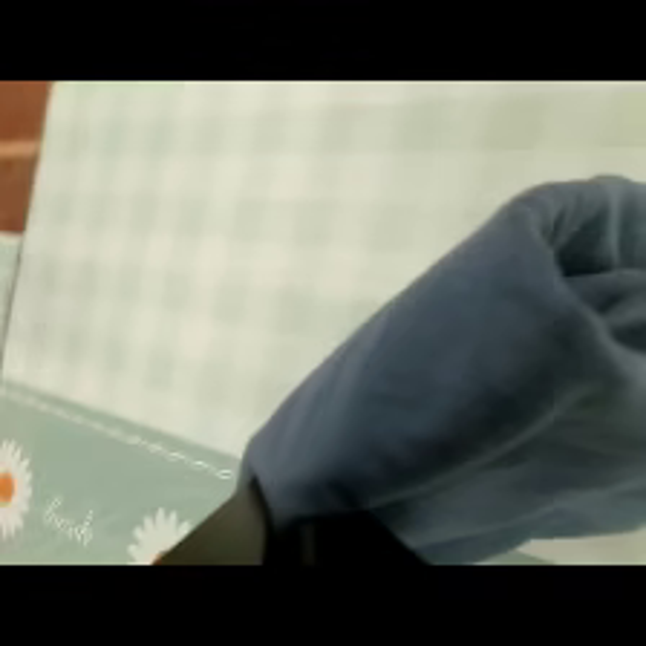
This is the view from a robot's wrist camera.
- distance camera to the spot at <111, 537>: 73.1 cm
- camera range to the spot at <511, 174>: 46.9 cm
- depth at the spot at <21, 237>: 87.0 cm
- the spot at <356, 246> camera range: 54.5 cm
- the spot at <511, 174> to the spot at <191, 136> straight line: 34.4 cm
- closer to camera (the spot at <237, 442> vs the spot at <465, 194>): The spot at <465, 194>
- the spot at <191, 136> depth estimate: 67.9 cm
